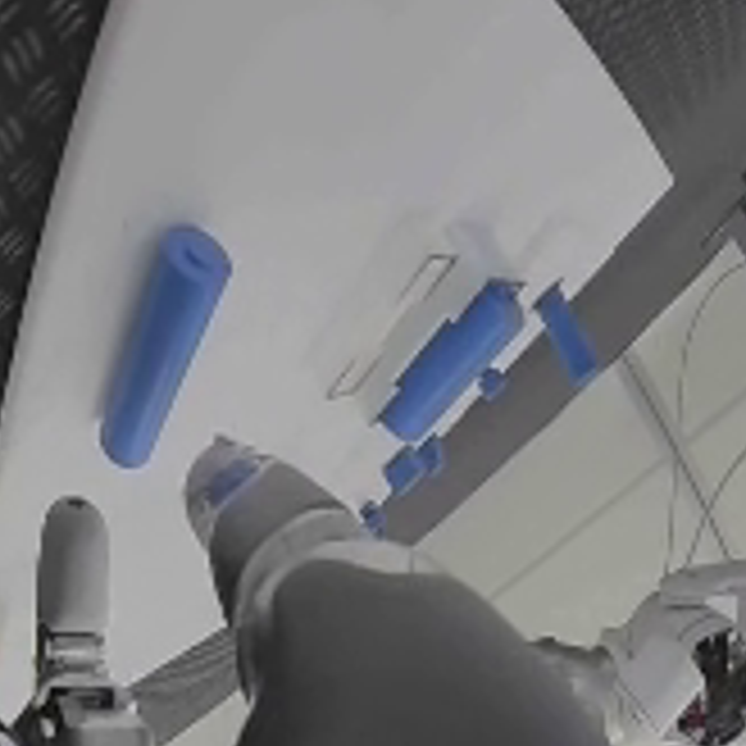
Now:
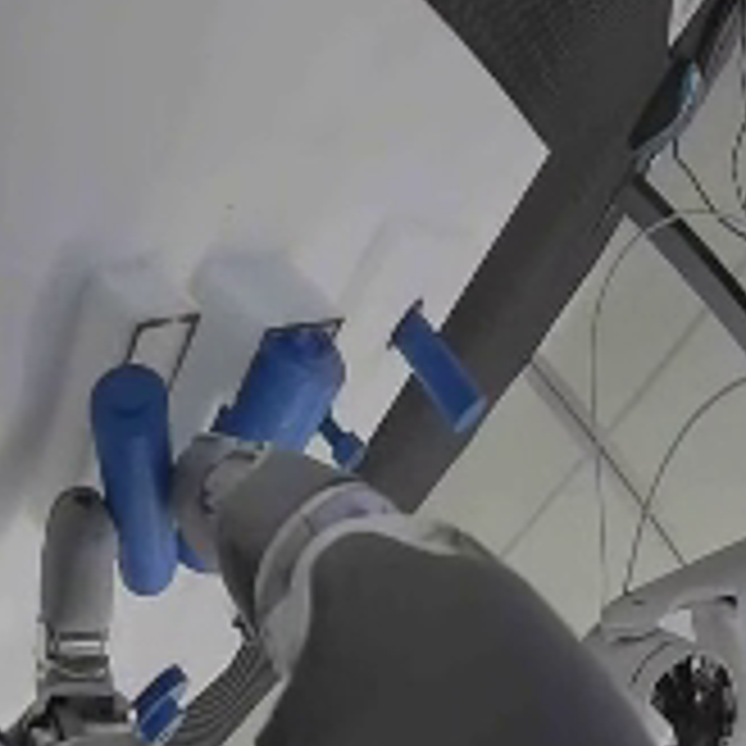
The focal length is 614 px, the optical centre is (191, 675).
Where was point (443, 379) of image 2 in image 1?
[569, 342]
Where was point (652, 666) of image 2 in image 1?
[695, 631]
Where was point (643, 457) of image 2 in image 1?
[713, 465]
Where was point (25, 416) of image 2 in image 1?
[335, 288]
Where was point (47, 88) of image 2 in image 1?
[426, 104]
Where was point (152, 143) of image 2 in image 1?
[454, 145]
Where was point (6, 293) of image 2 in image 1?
[363, 209]
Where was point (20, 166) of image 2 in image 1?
[399, 141]
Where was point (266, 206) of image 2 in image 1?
[491, 194]
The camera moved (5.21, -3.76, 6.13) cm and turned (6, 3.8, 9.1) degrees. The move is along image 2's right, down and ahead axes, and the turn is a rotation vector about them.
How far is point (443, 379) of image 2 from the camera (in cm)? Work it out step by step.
Same point in image 1: (569, 342)
Lens distortion: too large to triangulate
Estimated depth ≈ 22.0 cm
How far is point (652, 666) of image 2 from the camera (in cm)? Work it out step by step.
Same point in image 1: (695, 631)
Lens distortion: too large to triangulate
Estimated depth ≈ 30.8 cm
